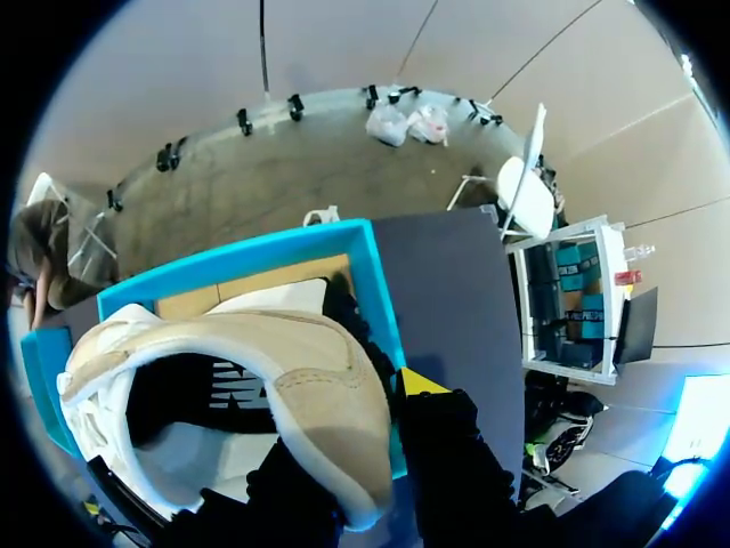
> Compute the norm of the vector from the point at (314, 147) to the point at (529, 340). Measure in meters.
1.733 m
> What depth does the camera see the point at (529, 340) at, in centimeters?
126.9 cm
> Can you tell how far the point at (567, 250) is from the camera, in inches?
38.9 in
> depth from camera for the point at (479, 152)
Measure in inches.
58.9 in
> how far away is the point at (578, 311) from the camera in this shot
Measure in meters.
0.948 m
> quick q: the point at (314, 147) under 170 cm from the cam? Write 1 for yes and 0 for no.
1
